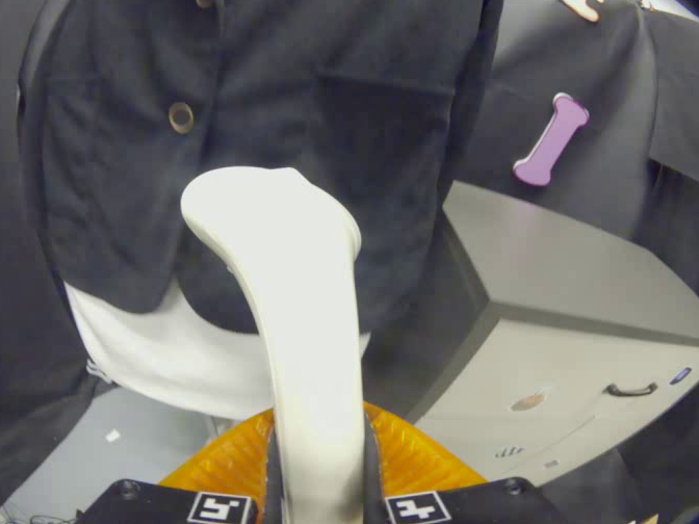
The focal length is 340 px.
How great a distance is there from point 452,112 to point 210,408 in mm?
423

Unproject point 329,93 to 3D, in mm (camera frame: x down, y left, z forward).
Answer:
(-133, 12, 206)

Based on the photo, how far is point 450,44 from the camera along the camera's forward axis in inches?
7.77

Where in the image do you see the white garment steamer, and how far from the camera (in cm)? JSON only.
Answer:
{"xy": [295, 311], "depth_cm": 11.8}

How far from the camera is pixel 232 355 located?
29.8 cm

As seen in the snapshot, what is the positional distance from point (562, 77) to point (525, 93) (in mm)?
134

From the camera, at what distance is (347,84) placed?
203mm

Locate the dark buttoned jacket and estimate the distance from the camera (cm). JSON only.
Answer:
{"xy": [278, 61], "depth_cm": 19.2}

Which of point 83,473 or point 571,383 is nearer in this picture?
point 571,383

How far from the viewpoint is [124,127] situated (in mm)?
202

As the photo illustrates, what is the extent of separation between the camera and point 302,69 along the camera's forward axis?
0.197 m

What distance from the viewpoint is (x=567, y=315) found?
0.204 metres

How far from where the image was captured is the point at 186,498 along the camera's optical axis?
0.057m

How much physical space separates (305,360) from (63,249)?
0.287m

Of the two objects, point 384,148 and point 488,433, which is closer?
point 384,148

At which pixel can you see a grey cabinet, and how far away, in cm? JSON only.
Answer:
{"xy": [568, 332], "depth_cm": 21.4}

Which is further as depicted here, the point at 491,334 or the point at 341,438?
the point at 491,334

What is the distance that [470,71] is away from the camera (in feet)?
0.746

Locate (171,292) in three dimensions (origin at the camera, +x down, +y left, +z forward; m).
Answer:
(0.028, 0.153, 0.264)

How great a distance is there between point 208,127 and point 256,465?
0.231m
